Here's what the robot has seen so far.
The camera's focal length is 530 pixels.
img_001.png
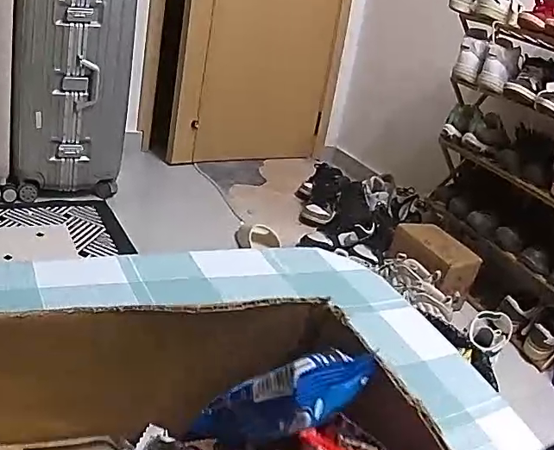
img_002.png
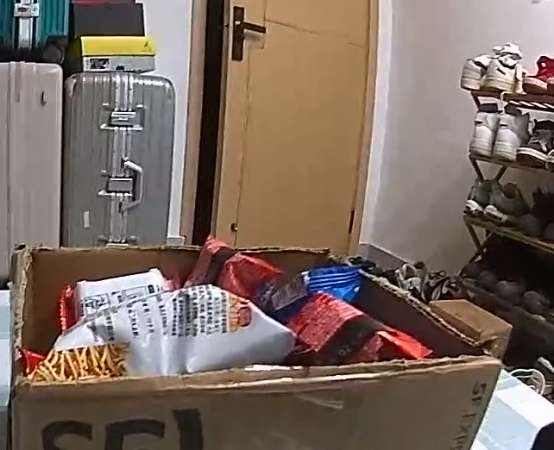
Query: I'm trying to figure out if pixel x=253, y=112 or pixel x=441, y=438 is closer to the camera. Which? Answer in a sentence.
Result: Of pixel x=441, y=438 and pixel x=253, y=112, the one nearer the lens is pixel x=441, y=438.
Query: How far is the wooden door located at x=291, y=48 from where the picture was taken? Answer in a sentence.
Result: The range from the camera to the wooden door located at x=291, y=48 is 2.88 metres.
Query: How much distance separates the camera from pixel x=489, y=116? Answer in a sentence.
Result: In this image, the depth of pixel x=489, y=116 is roughly 2.16 metres.
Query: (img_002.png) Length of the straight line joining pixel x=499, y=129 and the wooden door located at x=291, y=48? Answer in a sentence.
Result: The distance separating pixel x=499, y=129 and the wooden door located at x=291, y=48 is roughly 1.27 metres.
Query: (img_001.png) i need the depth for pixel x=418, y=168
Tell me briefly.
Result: From the lens, pixel x=418, y=168 is about 2.79 metres away.
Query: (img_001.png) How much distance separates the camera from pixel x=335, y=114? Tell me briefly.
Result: The picture puts pixel x=335, y=114 at a depth of 3.31 metres.
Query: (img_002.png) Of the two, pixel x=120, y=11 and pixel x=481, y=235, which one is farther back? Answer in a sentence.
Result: Seen from the camera, of pixel x=120, y=11 and pixel x=481, y=235 the further one is pixel x=481, y=235.
